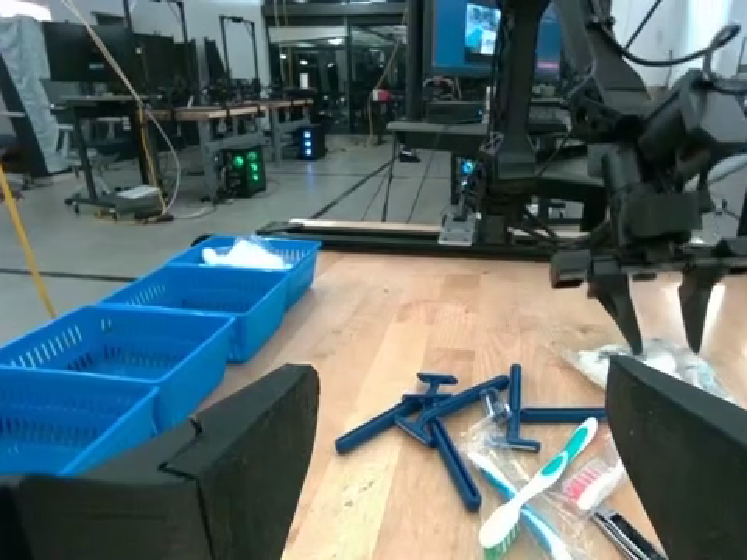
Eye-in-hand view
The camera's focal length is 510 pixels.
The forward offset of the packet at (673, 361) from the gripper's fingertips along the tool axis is 32.5 cm.
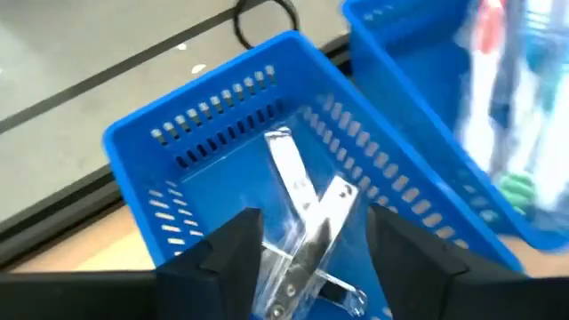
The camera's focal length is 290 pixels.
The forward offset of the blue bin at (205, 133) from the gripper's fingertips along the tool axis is 6.6 cm.
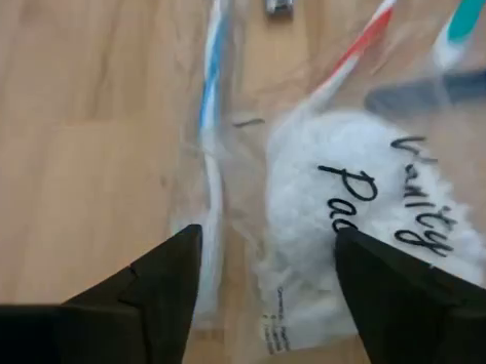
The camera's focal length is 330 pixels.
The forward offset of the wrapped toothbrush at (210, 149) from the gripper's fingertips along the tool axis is 5.3 cm.
